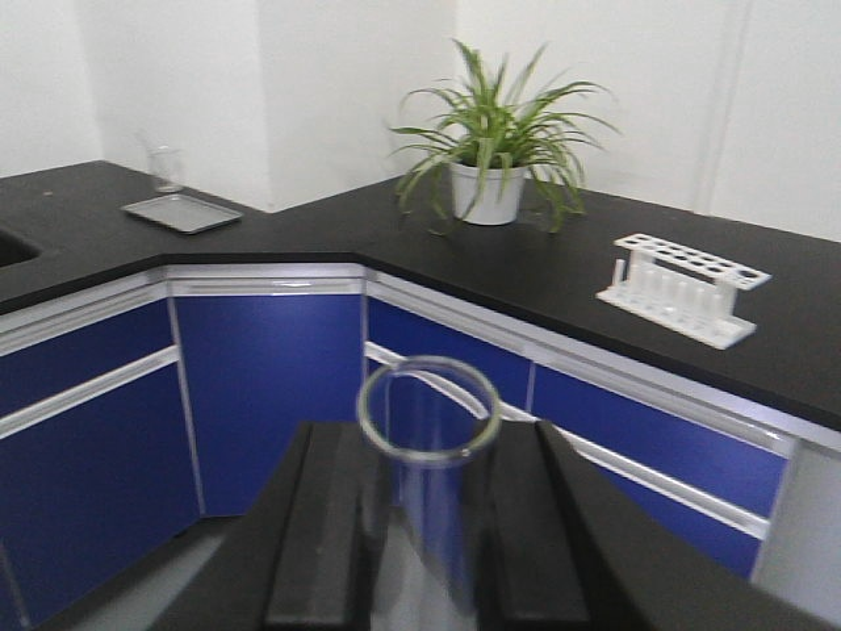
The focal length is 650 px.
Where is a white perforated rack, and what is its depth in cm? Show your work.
Pixel: (685, 303)
Endpoints: (670, 328), (697, 249)
Size in pixels = sqrt((697 - 670)**2 + (328 - 249)**2) = 83 px
True size ~ 13.2 cm
Distance = focal length * true size / size in pixels = 650 * 13.2 / 83 = 103.4 cm
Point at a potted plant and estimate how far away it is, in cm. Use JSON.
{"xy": [494, 137], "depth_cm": 127.9}
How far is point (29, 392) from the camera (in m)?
1.082
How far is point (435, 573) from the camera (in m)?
0.098
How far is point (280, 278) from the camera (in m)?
1.263
